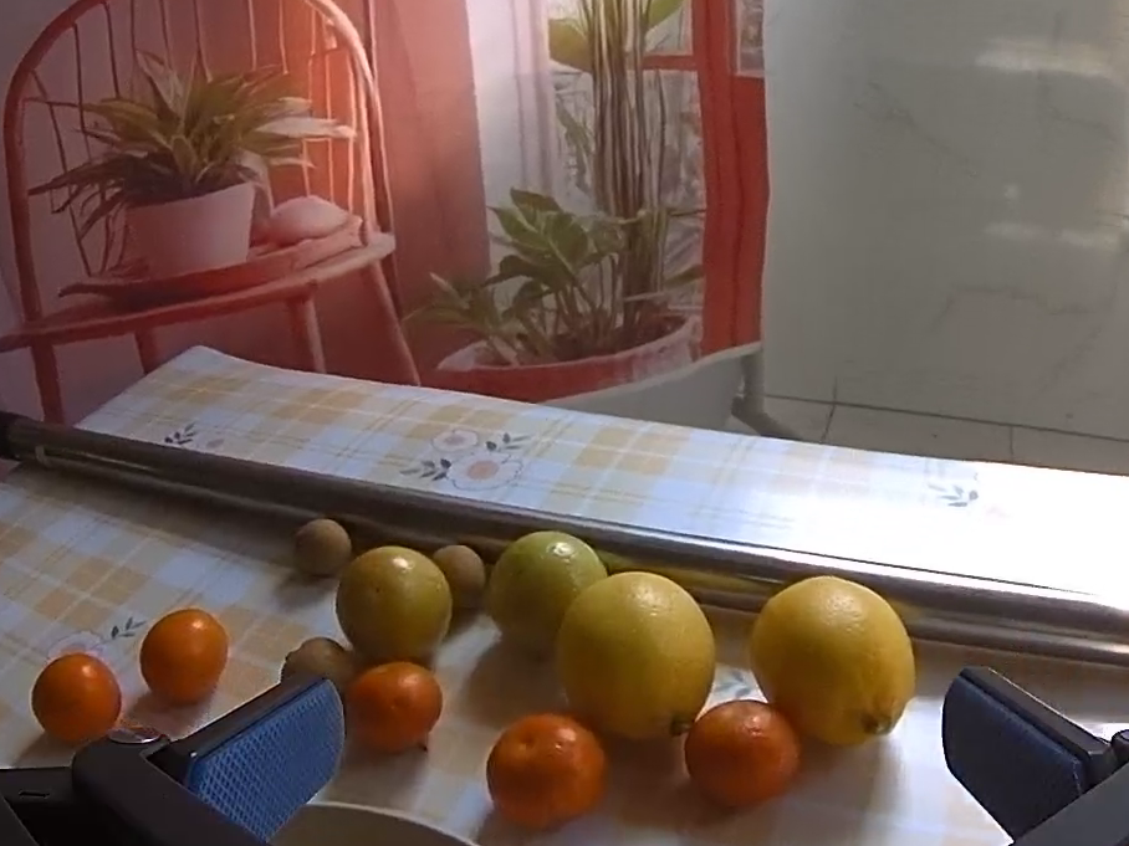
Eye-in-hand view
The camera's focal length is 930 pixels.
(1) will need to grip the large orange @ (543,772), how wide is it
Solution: 1.5 inches
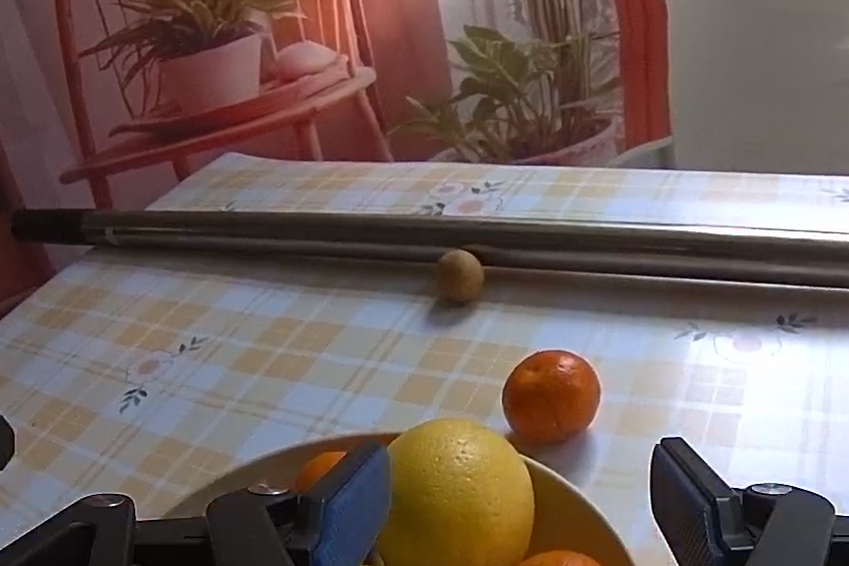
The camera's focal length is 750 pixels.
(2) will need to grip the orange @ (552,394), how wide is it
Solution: 1.5 inches
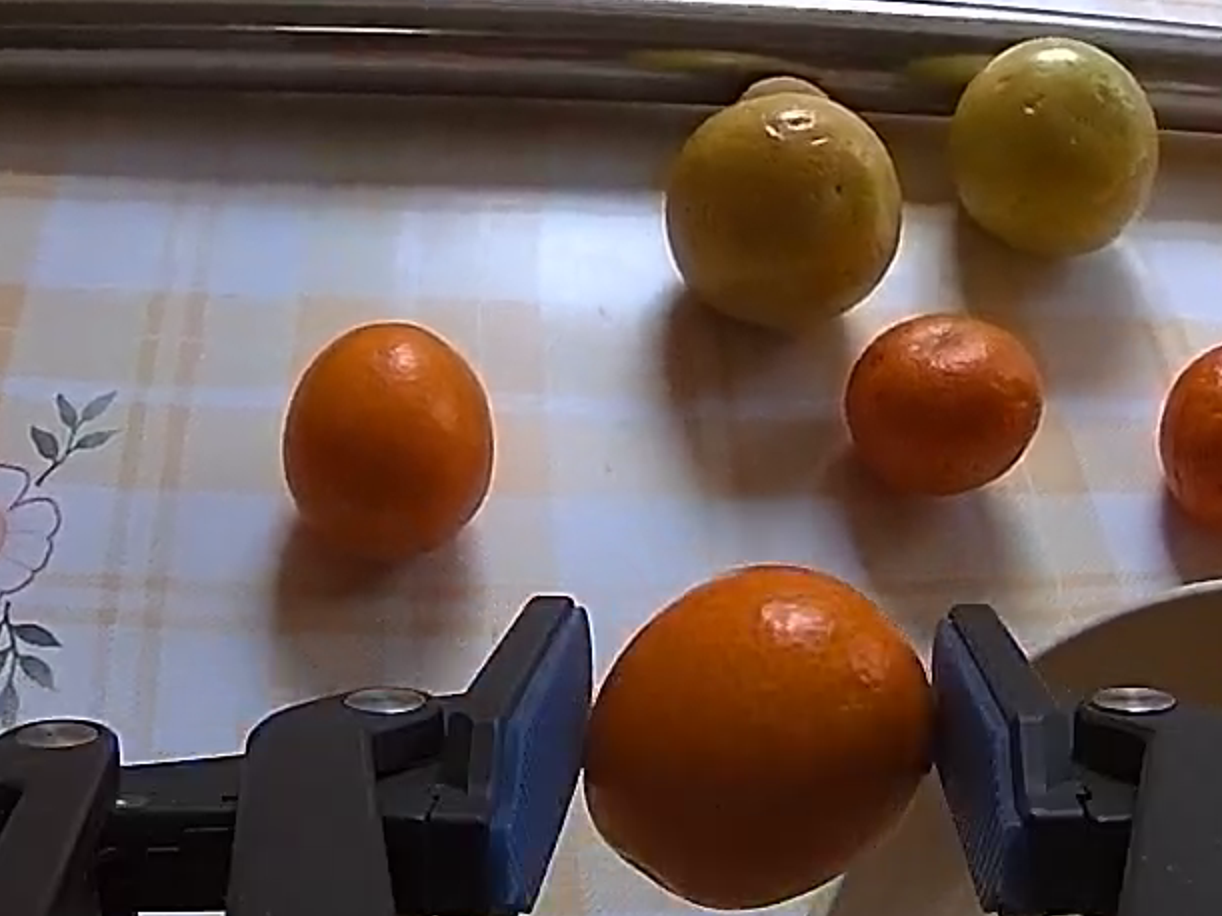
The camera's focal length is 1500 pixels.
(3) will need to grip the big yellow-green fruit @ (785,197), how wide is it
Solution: 1.8 inches
